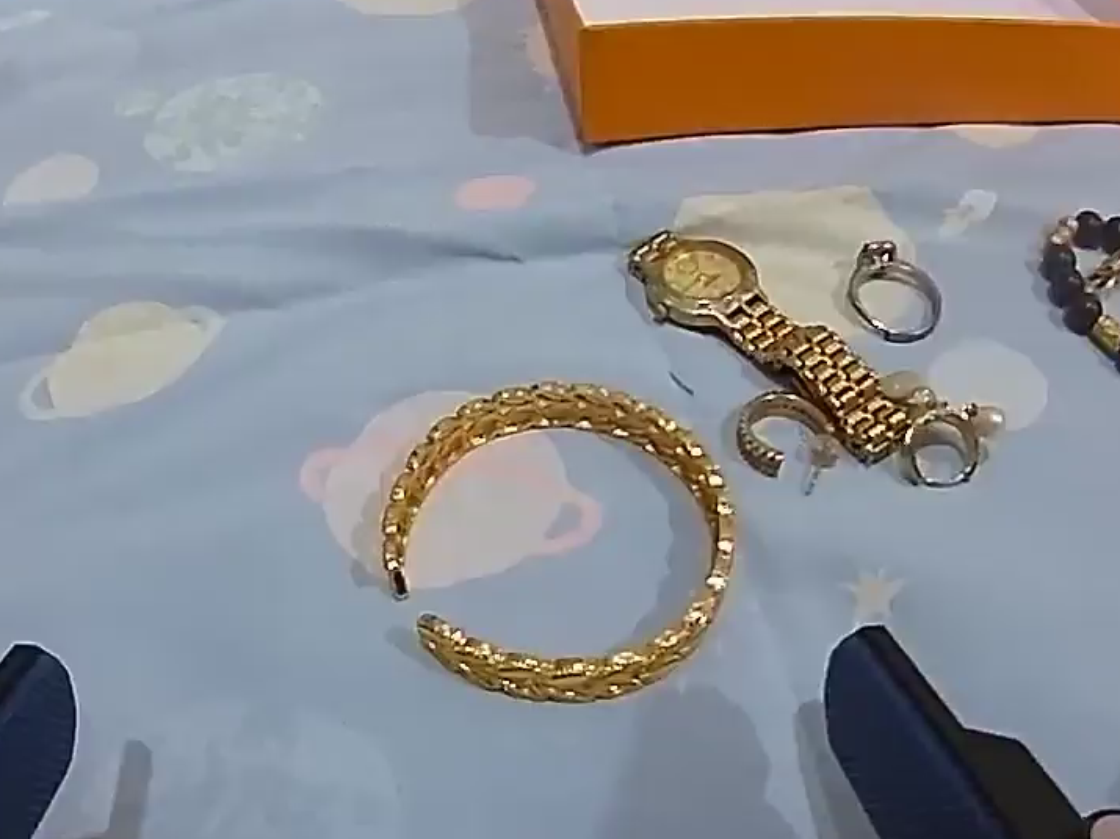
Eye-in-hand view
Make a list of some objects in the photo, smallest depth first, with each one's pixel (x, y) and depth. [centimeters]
1. silver ring: [964, 431]; 15.7 cm
2. gold bangle bracelet: [545, 406]; 17.5 cm
3. gold wristwatch: [691, 282]; 19.3 cm

